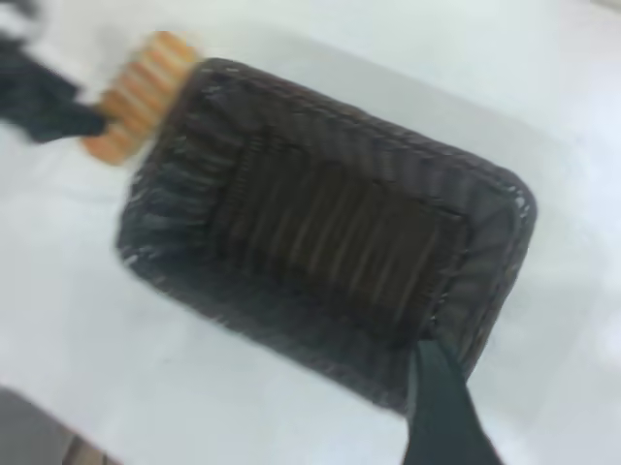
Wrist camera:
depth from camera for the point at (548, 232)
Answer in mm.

It's roughly 510 mm from the lens.

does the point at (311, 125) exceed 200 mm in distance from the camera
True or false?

true

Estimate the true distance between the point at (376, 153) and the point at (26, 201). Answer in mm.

Approximately 404 mm.

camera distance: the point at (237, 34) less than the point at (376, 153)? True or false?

false

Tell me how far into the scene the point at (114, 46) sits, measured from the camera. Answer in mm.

Roughly 657 mm.

